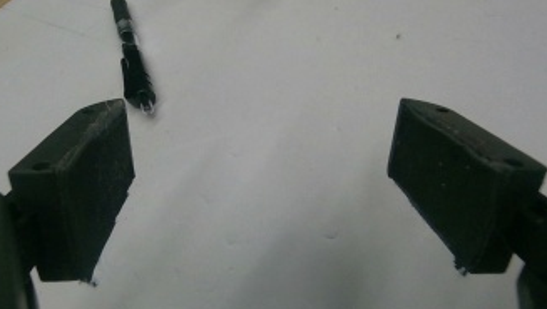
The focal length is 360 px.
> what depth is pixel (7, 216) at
6.5 centimeters
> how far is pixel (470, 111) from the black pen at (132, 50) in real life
17.8 centimeters
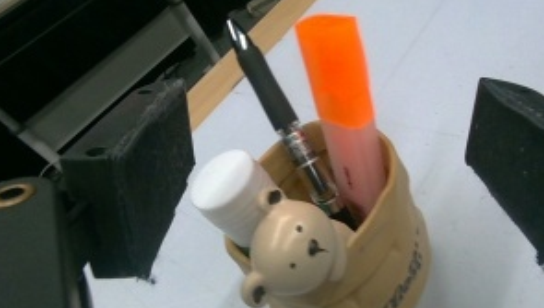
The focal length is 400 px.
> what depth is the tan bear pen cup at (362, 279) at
14.1 centimeters
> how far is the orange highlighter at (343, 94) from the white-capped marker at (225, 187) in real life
5.3 centimeters
